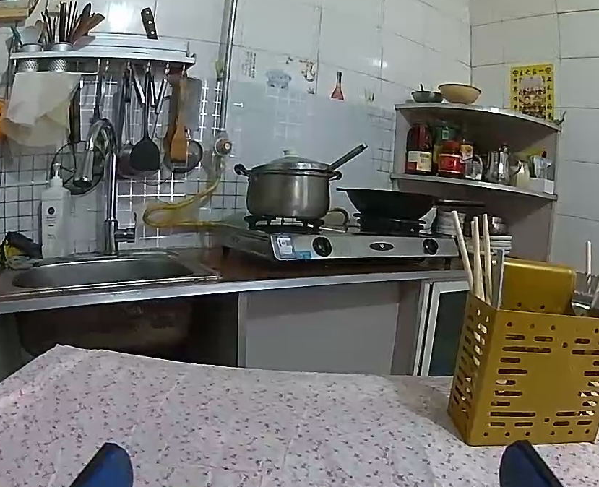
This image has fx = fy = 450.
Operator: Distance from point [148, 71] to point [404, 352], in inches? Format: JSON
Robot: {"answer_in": 47}
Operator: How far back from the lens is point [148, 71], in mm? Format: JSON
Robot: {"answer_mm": 1278}
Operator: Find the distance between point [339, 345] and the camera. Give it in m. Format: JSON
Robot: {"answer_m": 1.24}
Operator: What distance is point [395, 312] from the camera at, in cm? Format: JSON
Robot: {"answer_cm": 134}
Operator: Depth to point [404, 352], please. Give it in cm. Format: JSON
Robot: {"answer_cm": 135}
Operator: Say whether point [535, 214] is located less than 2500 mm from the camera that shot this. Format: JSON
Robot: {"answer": true}
